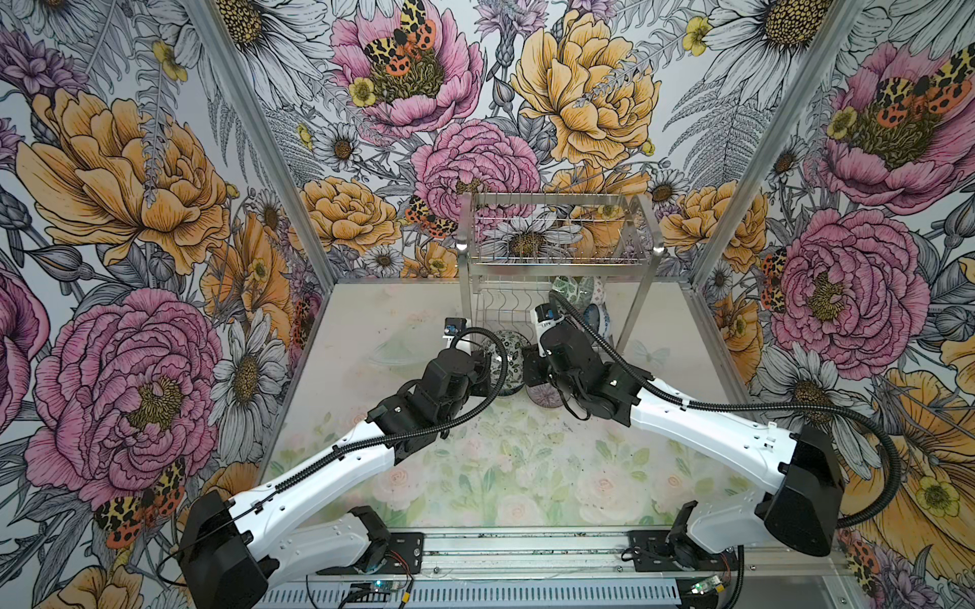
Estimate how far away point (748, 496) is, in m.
0.544
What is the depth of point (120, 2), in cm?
57.0
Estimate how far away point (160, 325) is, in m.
0.638
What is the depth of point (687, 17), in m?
0.756
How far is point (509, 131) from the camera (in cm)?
91.4
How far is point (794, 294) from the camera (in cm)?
88.0
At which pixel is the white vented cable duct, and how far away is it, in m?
(639, 593), 0.719 m
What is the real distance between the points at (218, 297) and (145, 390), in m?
0.216
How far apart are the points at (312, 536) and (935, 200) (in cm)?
106.7
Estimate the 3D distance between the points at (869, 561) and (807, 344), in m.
0.412
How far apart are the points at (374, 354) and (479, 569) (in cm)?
57.8
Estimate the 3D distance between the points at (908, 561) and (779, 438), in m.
0.488
